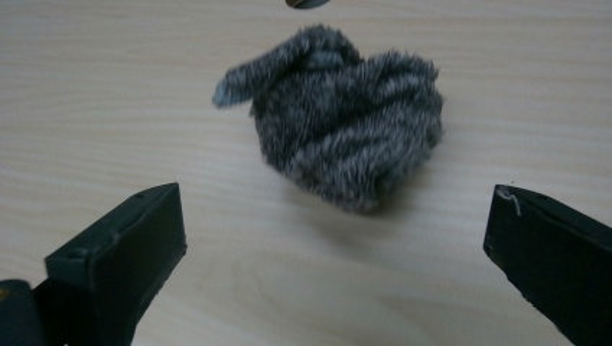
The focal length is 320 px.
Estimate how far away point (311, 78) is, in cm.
15.3
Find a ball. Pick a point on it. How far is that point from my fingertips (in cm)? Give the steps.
Where the fingertips would meet: at (330, 191), depth ≈ 11.2 cm
Ball: at (339, 121), depth ≈ 15.4 cm
Forward = object depth - fingertip depth = 15.4 - 11.2 = 4.2 cm
Right of the fingertips ≈ 0.8 cm
Down from the fingertips ≈ -3.2 cm
Total distance = sqrt(forward^2 + right^2 + down^2) = sqrt(4.2^2 + 0.8^2 + (-3.2)^2) = 5.3 cm
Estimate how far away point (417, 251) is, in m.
0.16
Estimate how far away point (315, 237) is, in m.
0.18
